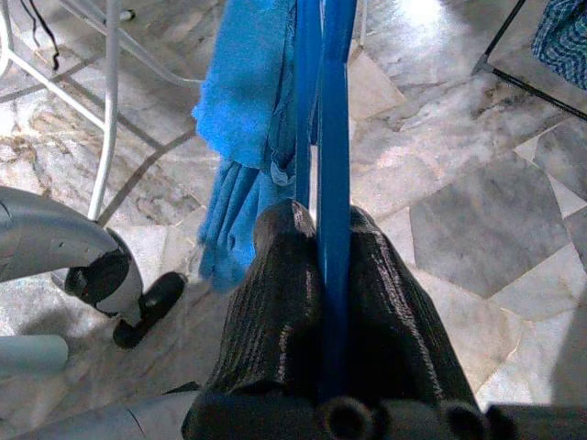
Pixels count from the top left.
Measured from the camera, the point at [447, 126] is 108.5 cm away.
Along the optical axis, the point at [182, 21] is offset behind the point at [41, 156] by 24.4 cm.
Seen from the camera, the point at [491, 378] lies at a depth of 82.0 cm.
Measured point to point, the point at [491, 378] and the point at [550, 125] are 77.0 cm apart.
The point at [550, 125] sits 110.5 cm from the camera.
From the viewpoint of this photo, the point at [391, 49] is 119.0 cm away.
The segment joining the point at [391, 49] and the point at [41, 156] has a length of 106.3 cm.
